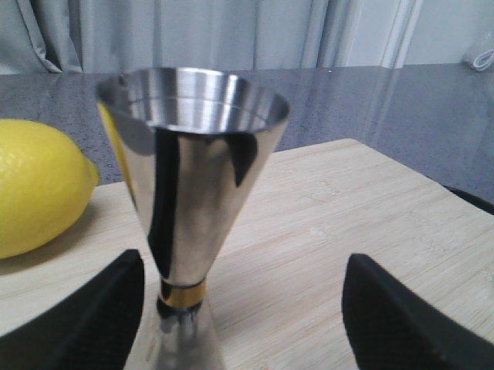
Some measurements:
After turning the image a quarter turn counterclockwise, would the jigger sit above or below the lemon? above
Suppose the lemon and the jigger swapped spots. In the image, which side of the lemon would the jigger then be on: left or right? left
